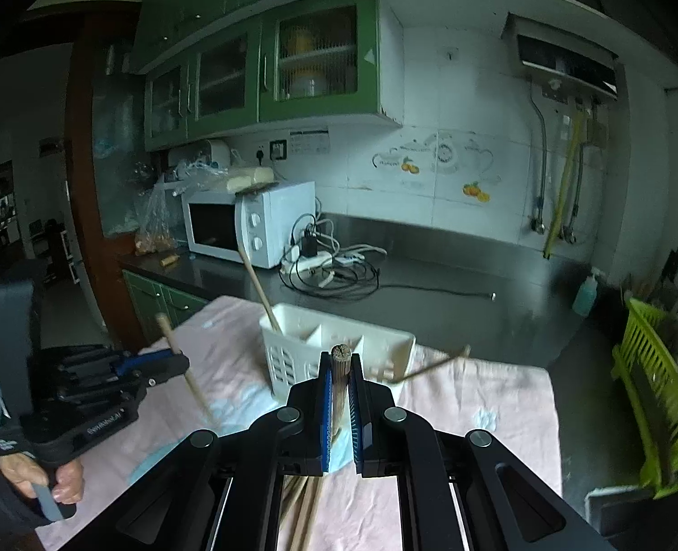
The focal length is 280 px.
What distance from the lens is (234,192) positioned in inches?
31.18

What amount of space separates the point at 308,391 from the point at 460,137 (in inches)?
37.91

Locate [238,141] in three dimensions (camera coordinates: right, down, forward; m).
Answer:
(-0.457, -0.622, 1.121)

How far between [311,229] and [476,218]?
0.57 metres

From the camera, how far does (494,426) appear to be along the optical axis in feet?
1.09

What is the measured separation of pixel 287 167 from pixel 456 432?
3.577 feet

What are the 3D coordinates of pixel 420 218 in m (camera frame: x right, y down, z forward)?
(0.293, -0.208, 0.966)

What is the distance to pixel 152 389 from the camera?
381 millimetres

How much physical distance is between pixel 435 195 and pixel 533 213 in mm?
362

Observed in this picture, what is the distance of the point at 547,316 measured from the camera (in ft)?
2.11

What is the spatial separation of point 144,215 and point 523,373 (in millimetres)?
1465

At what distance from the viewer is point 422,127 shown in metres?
0.83

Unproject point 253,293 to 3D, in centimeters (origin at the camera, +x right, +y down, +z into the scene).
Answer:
(-23.8, 4.7, 74.7)

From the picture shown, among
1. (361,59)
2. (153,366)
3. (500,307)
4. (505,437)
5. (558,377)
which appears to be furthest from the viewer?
(500,307)

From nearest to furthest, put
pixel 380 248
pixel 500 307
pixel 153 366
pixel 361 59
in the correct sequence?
pixel 153 366
pixel 361 59
pixel 500 307
pixel 380 248

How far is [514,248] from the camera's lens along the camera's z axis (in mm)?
838

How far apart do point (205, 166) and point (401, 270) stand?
2.577ft

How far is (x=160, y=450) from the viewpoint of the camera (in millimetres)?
280

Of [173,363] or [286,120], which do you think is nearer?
[173,363]

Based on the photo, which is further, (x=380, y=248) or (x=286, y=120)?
(x=380, y=248)

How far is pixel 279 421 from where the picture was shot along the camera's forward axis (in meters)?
0.07

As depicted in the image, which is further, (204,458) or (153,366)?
(153,366)

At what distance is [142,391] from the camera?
13.6 centimetres
